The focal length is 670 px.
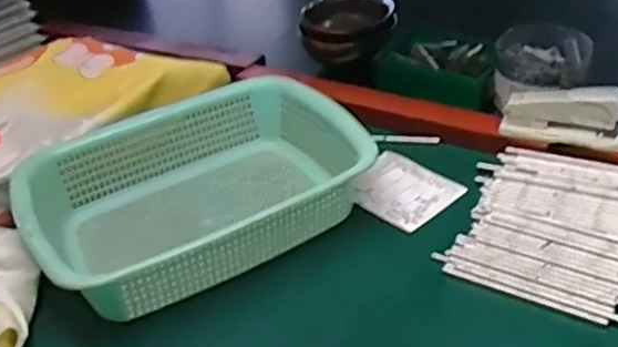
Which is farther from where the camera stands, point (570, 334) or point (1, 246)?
point (1, 246)

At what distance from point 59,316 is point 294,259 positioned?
0.654 ft

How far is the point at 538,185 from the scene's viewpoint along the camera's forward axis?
0.631 meters

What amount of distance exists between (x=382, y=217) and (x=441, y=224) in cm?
5.5

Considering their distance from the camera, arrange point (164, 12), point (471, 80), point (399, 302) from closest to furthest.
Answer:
point (399, 302)
point (471, 80)
point (164, 12)

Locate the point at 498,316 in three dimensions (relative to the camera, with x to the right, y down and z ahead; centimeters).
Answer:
(15.0, 11.3, 52.5)

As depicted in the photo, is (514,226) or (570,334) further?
(514,226)

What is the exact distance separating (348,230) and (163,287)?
7.03 inches

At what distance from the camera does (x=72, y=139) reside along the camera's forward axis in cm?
67.1

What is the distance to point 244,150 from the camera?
29.12 inches

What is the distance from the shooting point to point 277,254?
60.0 cm

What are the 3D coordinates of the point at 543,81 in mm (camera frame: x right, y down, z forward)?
(243, -95, 683)

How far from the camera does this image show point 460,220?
62.4 centimetres

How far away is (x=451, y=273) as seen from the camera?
1.853 feet

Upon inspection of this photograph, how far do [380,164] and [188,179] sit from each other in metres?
0.204

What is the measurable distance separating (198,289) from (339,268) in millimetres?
121

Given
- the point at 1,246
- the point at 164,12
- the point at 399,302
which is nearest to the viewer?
the point at 399,302

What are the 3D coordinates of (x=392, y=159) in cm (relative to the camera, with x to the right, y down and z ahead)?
(9.0, -1.6, 71.8)

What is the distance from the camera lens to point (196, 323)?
0.554 metres

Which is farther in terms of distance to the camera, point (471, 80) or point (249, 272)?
point (471, 80)

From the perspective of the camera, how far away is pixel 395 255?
594 millimetres

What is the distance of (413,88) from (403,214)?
22.6 centimetres

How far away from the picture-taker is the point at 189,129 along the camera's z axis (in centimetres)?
71.5
